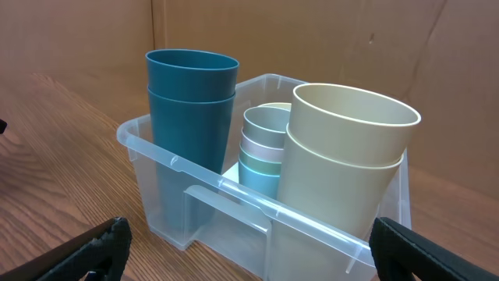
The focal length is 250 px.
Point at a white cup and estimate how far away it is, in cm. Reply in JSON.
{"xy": [352, 124], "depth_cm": 15.7}
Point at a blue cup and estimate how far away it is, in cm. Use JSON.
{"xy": [192, 75], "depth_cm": 21.3}
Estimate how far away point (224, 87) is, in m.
0.232
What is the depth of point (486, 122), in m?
0.452
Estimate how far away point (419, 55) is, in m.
0.485
